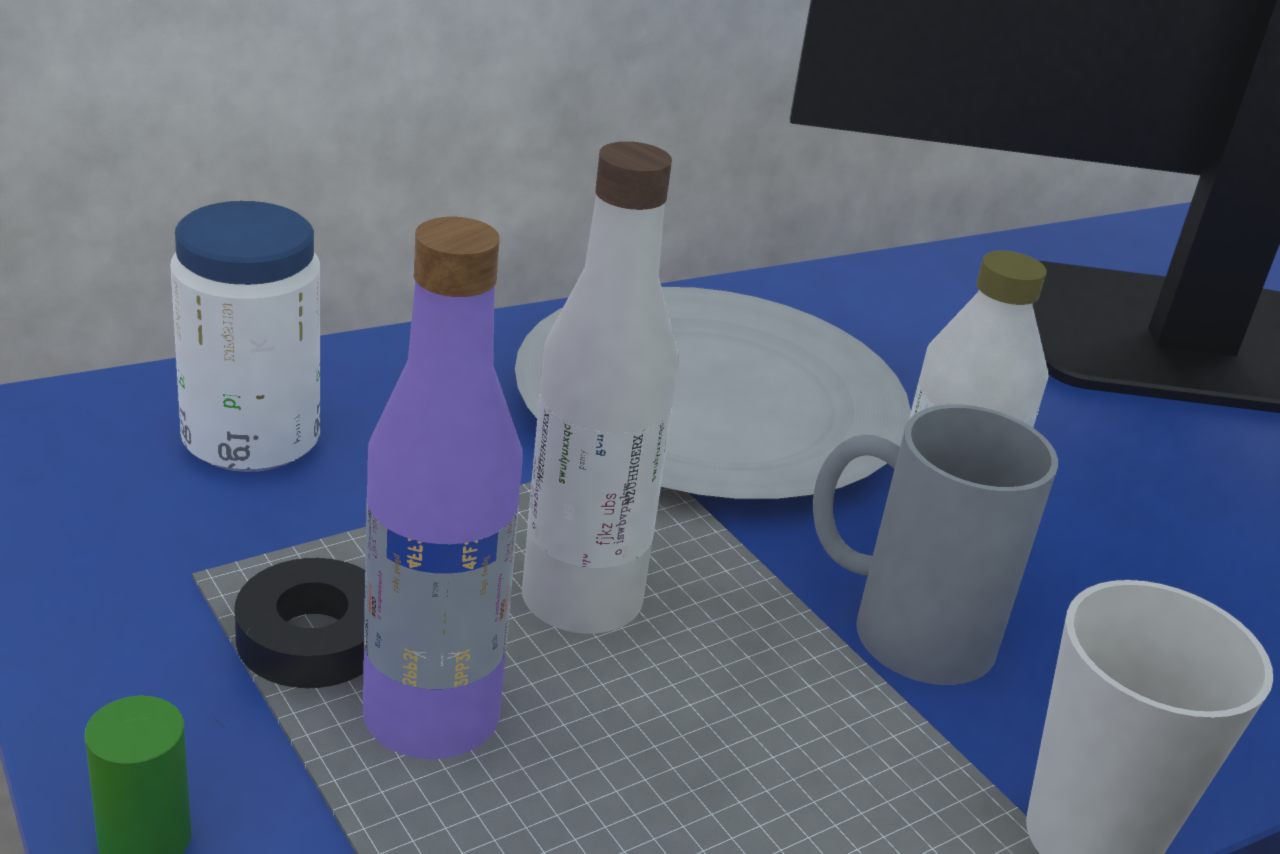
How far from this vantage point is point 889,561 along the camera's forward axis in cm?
70.4

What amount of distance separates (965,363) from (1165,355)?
354 mm

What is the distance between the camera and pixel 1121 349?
100.7cm

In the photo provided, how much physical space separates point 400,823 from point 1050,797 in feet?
0.867

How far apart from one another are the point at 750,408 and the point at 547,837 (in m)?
0.353

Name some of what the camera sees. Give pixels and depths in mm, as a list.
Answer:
- jar (247, 334): 745 mm
- bottle (442, 511): 567 mm

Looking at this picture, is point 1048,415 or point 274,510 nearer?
point 274,510

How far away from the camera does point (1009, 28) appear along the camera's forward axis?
93.1 cm

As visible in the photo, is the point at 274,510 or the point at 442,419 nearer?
the point at 442,419

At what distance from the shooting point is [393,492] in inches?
22.37

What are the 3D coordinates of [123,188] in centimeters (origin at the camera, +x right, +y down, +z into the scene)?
(-35.4, -16.3, 103.2)

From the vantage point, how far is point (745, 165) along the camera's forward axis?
128.6 centimetres

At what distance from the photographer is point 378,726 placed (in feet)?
2.093

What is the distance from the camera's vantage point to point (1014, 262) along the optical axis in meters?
0.709

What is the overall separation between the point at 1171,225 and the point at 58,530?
0.889 metres

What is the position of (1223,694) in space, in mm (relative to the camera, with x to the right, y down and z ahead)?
(235, 108, 606)

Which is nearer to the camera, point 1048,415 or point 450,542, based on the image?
point 450,542

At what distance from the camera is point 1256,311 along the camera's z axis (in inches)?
42.52
